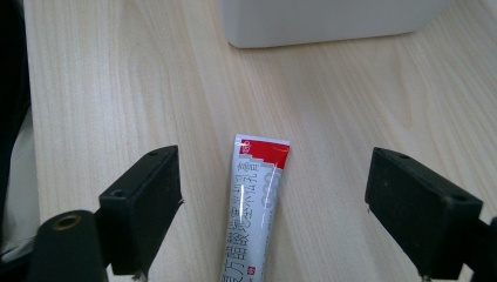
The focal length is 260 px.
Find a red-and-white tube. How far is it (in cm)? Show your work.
Pixel: (253, 206)
Edges: (230, 207), (274, 213)
Size in pixels = √((274 - 230)² + (213 - 207)²) = 44 px
Actual size ≈ 2.4 cm
Depth = focal length × actual size / size in pixels = 260 × 2.4 / 44 = 14.2 cm
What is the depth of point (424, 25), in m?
0.188
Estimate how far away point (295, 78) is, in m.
0.180
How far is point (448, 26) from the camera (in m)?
0.208
